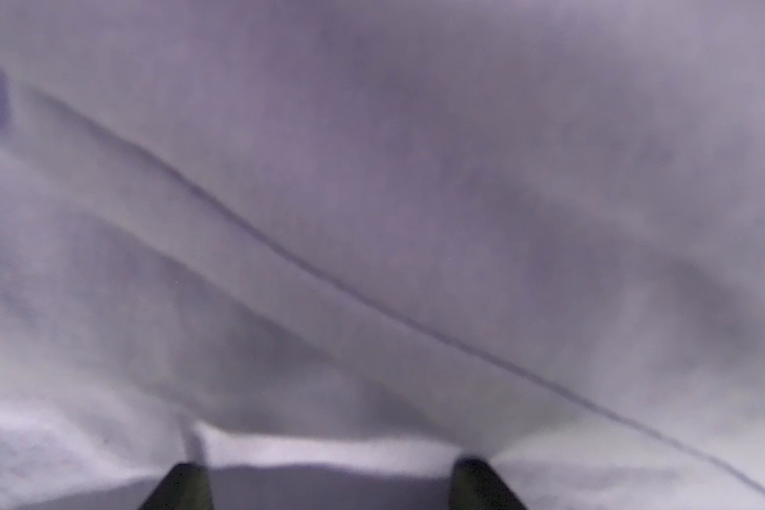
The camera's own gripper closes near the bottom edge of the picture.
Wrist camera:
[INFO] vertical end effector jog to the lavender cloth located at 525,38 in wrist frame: up 8 cm
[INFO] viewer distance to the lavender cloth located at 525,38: 7 cm
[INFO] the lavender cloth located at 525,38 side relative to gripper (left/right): right
